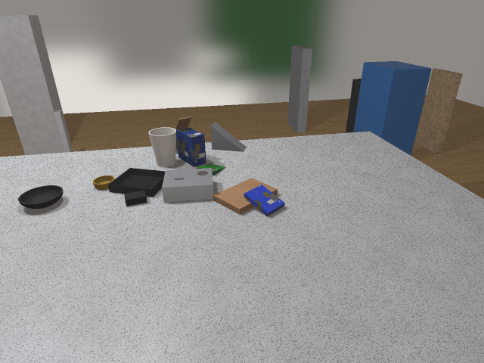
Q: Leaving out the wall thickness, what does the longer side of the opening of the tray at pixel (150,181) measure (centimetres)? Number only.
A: 10.9
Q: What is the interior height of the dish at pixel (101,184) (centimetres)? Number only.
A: 1.3
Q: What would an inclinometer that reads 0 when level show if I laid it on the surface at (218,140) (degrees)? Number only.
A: 90
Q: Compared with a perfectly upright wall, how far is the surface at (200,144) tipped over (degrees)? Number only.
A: 0
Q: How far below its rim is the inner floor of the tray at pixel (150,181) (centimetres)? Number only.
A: 1.8
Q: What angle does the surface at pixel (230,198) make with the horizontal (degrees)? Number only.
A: 1
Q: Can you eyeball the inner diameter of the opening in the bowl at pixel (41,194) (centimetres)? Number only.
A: 8.1
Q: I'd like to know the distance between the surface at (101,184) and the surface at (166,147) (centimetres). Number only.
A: 19.4
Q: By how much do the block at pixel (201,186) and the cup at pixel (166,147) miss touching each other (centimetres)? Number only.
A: 10.5
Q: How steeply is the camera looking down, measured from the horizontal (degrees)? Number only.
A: 27
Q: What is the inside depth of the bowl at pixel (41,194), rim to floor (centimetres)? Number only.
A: 2.1
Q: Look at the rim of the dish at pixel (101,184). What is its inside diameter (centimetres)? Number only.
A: 4.5
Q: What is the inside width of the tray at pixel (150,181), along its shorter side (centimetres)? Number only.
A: 9.5
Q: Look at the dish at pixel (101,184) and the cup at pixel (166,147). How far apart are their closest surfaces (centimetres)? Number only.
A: 13.2
